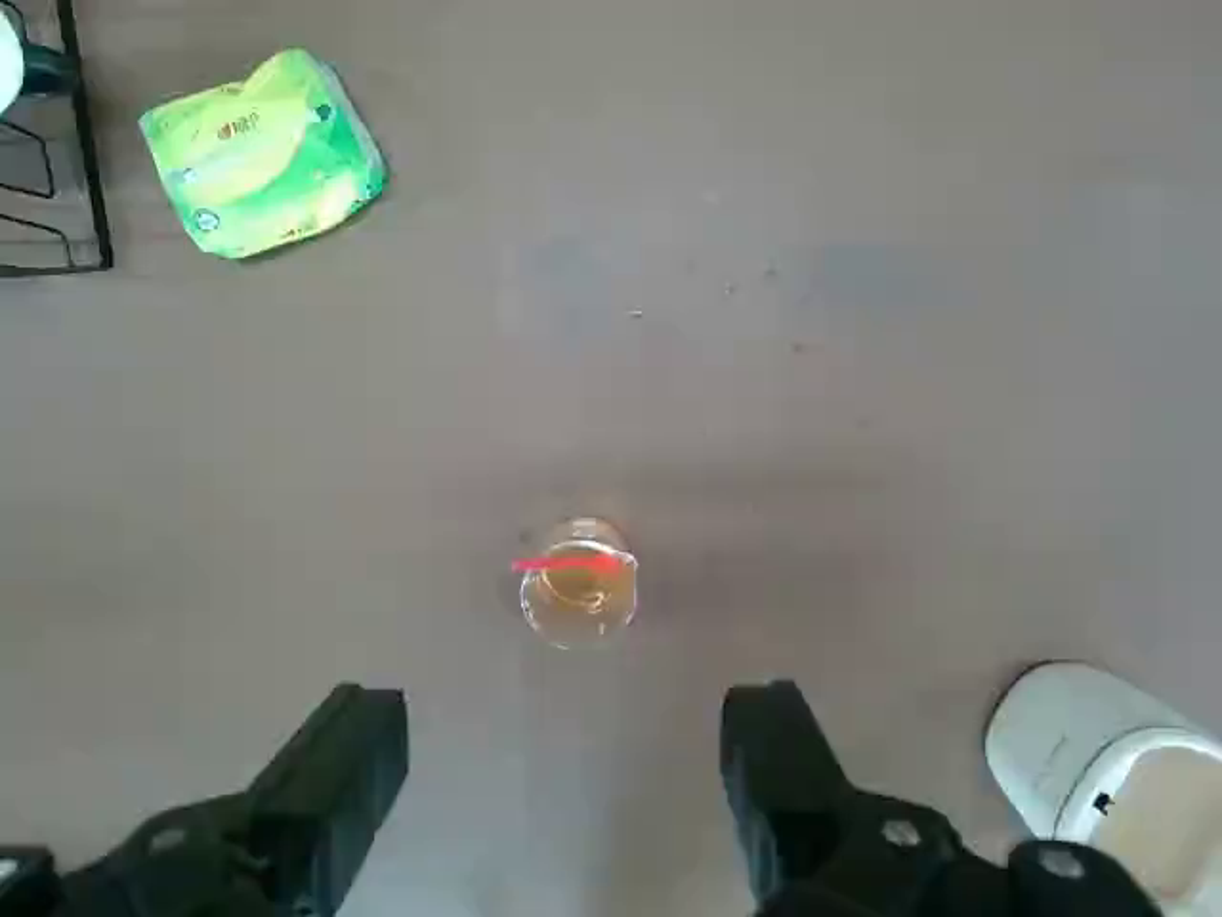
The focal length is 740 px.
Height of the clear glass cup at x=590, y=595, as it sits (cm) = 9.1
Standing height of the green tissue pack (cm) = 5.2
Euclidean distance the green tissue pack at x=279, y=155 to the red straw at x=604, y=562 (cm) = 36.1
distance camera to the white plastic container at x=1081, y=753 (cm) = 49.4
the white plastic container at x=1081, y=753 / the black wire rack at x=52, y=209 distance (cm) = 83.8
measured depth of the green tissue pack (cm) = 50.0
